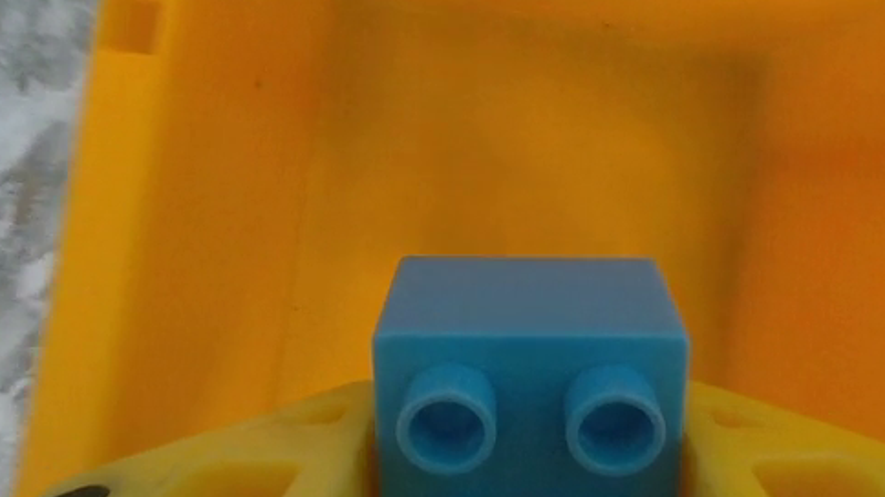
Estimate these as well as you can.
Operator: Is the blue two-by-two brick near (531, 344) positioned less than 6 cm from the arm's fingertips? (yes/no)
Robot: Yes.
